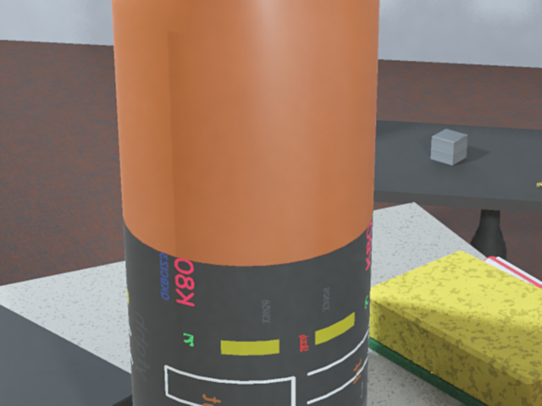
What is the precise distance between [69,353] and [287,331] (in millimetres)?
201

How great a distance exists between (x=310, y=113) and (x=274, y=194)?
0.03m

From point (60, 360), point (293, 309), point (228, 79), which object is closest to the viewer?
point (228, 79)

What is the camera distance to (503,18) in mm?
3362

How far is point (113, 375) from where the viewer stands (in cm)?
60.9

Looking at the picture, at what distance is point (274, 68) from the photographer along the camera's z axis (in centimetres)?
41.3

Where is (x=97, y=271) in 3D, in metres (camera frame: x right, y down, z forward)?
(-0.098, 0.039, 0.768)

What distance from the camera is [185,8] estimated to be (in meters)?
0.41

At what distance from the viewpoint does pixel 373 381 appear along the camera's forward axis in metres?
0.66

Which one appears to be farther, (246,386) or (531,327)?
(531,327)

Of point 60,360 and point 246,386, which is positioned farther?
point 60,360

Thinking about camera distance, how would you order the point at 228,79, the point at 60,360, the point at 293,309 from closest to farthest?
the point at 228,79 < the point at 293,309 < the point at 60,360

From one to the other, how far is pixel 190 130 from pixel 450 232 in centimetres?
41.2

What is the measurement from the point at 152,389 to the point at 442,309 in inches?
8.79

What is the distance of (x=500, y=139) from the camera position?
2.11m

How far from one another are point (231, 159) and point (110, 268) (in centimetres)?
35.9

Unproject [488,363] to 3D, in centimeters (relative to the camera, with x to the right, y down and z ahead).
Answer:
(9.9, 7.3, 62.2)

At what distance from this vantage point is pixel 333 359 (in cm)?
46.8

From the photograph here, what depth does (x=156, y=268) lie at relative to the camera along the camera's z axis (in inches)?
17.88

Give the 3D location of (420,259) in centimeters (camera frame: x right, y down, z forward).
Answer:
(8.6, 3.2, 78.1)

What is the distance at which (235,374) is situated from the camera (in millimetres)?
458

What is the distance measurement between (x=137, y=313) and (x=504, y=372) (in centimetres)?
21.2
